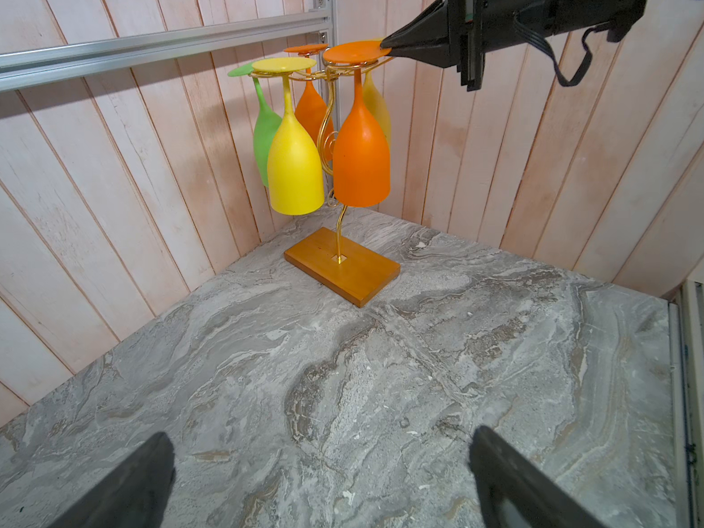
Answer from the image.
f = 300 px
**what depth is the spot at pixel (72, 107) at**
0.378 metres

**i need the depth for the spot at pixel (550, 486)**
0.072 metres

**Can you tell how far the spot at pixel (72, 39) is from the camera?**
0.363 metres

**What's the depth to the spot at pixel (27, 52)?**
0.303 metres

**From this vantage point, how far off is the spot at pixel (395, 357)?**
0.460 metres

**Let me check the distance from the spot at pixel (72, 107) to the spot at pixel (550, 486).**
0.579 metres

